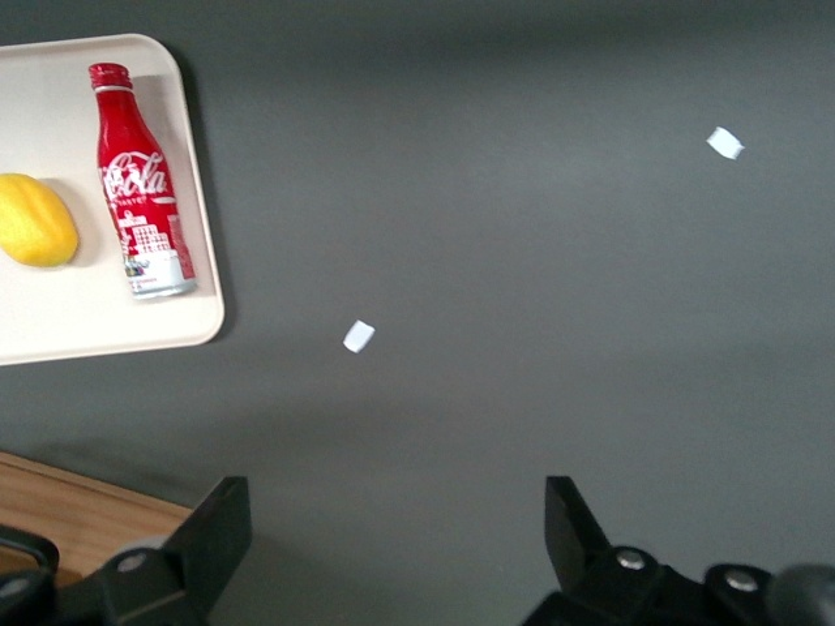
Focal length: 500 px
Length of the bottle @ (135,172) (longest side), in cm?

around 18.8 cm

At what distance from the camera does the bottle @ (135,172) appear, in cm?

around 39.7 cm

